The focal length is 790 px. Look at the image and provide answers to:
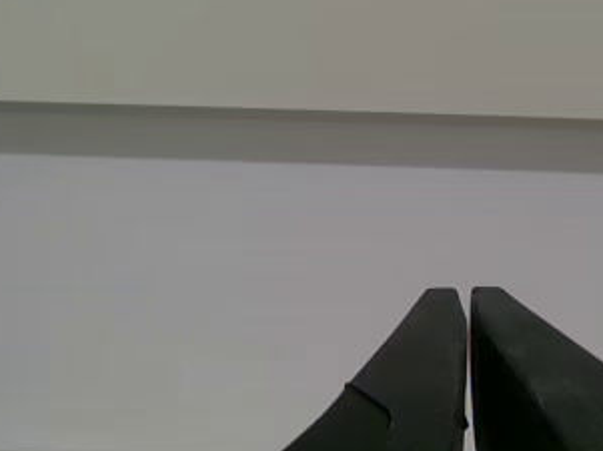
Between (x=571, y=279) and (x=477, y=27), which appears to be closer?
(x=477, y=27)

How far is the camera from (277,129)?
0.534 metres

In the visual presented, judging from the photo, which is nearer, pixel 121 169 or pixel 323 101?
pixel 323 101

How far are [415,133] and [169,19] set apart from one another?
0.173 m

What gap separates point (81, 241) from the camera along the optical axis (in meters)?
0.578

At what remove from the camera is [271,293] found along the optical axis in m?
0.575

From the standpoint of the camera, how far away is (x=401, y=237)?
1.803 feet

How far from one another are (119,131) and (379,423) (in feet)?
1.652

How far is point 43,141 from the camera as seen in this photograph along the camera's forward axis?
55.6 cm

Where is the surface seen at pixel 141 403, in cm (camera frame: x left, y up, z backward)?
(11.9, -13.4, -61.7)

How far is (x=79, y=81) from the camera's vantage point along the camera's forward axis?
1.621 ft

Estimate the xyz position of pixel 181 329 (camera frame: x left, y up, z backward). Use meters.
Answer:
(0.086, -0.076, -0.592)

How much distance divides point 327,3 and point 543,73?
0.443 feet

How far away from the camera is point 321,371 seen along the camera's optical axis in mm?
591

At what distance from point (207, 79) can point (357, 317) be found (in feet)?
0.666

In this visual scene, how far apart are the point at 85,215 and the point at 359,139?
0.200 meters

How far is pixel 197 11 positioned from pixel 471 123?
189mm

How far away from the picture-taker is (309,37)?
1.537 ft

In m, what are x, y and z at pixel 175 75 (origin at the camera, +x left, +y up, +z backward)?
(0.076, 0.091, -0.486)

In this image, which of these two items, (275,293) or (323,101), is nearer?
(323,101)

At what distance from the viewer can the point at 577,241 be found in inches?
21.06
